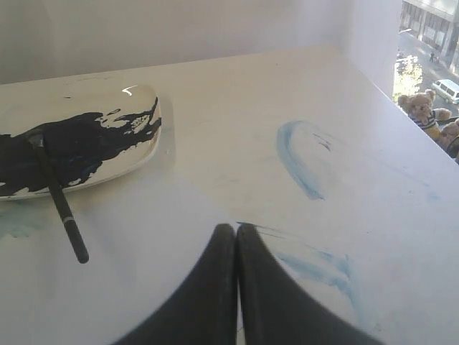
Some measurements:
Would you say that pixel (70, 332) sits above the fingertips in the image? No.
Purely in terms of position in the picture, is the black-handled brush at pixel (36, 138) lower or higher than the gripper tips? The black-handled brush at pixel (36, 138) is higher in the picture.
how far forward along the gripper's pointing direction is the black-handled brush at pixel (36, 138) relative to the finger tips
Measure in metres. 0.350 m forward.
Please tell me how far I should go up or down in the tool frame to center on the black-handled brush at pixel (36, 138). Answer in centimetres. You'd move 6.8 cm down.
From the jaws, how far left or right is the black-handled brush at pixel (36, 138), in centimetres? I'd say 25.0 cm to the left.
